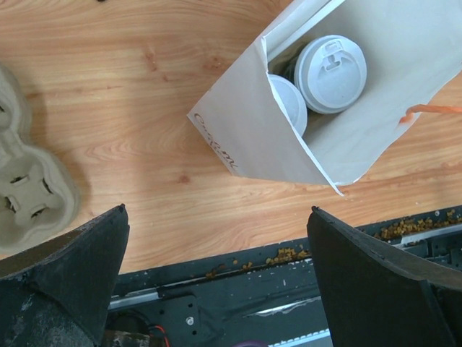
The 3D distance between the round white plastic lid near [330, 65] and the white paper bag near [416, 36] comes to 86mm.
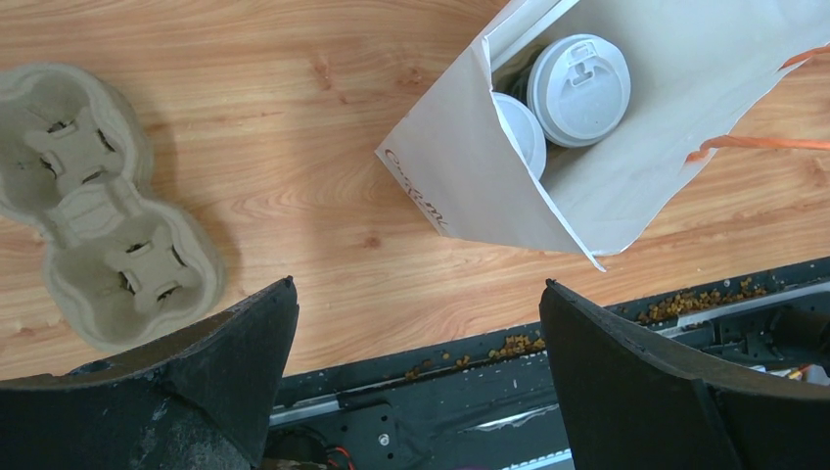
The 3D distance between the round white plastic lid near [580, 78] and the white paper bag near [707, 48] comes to 86mm.
